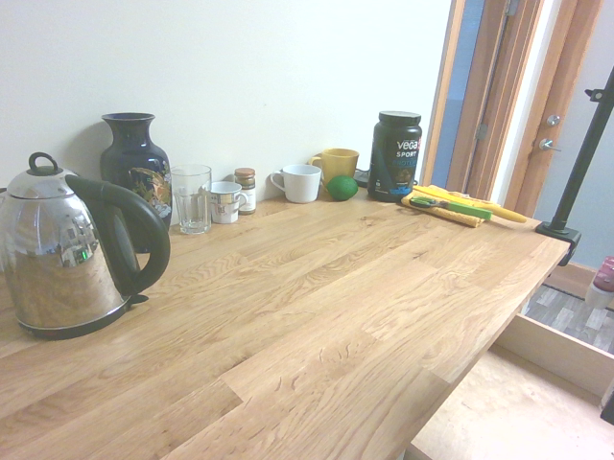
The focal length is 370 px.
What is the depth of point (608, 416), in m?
0.449
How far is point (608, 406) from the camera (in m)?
0.444
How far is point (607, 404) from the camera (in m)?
0.444
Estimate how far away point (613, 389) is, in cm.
48.0
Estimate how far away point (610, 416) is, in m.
0.447
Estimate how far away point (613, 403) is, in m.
0.439
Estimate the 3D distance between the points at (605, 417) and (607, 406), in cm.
1.8
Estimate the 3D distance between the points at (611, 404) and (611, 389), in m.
0.053
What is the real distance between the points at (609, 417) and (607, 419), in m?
0.004
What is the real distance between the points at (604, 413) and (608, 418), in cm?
0.7
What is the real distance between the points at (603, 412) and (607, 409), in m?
0.008
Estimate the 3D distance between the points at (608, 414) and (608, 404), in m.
0.015
